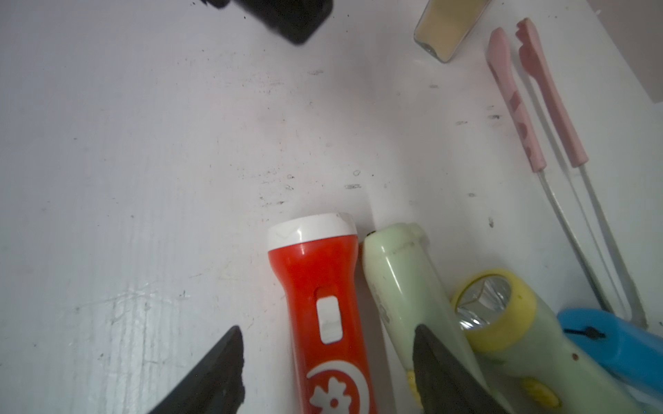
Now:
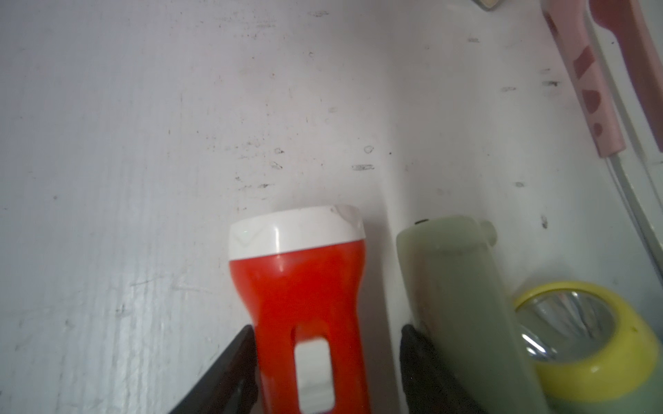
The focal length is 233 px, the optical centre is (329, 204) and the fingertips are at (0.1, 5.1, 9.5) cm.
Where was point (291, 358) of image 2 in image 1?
[314, 309]
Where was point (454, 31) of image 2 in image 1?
[418, 80]
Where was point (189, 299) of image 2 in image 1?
[231, 286]
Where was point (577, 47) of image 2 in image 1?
[509, 91]
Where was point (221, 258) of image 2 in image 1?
[252, 256]
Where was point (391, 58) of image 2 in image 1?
[371, 104]
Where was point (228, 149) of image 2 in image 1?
[253, 177]
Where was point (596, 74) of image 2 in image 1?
[522, 111]
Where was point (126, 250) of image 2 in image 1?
[183, 253]
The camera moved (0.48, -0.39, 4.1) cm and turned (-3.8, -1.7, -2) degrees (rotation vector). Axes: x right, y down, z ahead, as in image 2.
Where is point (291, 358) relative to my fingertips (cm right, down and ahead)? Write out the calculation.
Match in image 1: (314, 309)
Lens distortion: small
Corrected for the turn = (314, 309) rotated by (3.8, 1.7, 2) degrees = (318, 290)
Disparity in y = 290 - 358 = -68 px
Pixels from centre = 290 - 204 = 86 px
Depth = (focal length * move down - pixels from centre * move ahead) / disparity = (233 * (-0.39) - 86 * 4.1) / (-68) = (-90.87 - 352.6) / (-68) = -443.47 / (-68) = 6.5 cm
Right of the camera ≈ -1.1 cm
Down from the camera ≈ 4.0 cm
From the fingertips = (right, down, depth) - fingertips = (-1.1, 4.0, 6.5) - (0.1, 5.1, 9.5) = (-1.2, -1.1, -3.0) cm
Between the fingers? no
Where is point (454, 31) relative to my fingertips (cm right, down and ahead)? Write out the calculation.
Match in image 1: (418, 80)
Lens distortion: small
Corrected for the turn = (418, 80) rotated by (3.8, 1.7, 2) degrees = (434, 61)
Disparity in y = 61 - 31 = 30 px
Pixels from centre = 61 - 204 = -143 px
Depth = (focal length * move down - pixels from centre * move ahead) / disparity = (233 * (-0.39) - (-143) * 4.1) / 30 = (-90.87 - (-586.3)) / 30 = 495.43 / 30 = 16.5 cm
Right of the camera ≈ 8.9 cm
Down from the camera ≈ -11.5 cm
From the fingertips = (right, down, depth) - fingertips = (8.9, -11.5, 16.5) - (0.1, 5.1, 9.5) = (8.8, -16.6, 7.0) cm
Between the fingers? no
